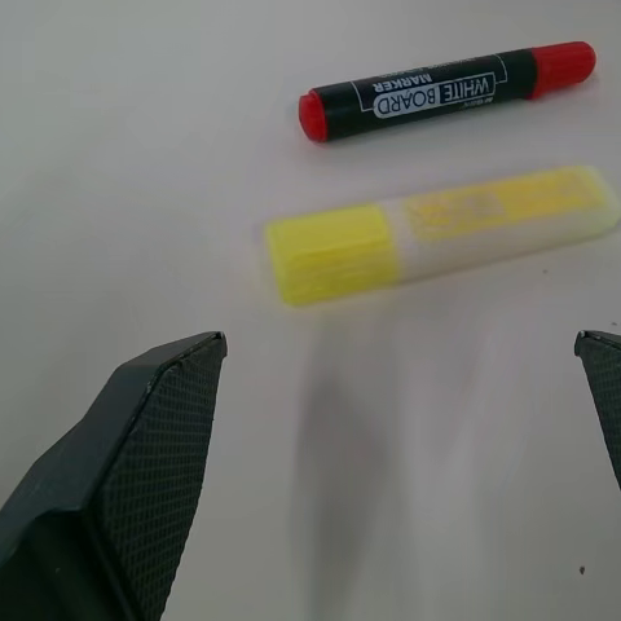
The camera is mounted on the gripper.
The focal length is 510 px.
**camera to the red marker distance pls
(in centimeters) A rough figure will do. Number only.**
17

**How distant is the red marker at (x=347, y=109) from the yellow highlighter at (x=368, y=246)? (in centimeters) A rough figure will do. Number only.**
6

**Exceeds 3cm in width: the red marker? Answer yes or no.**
No.

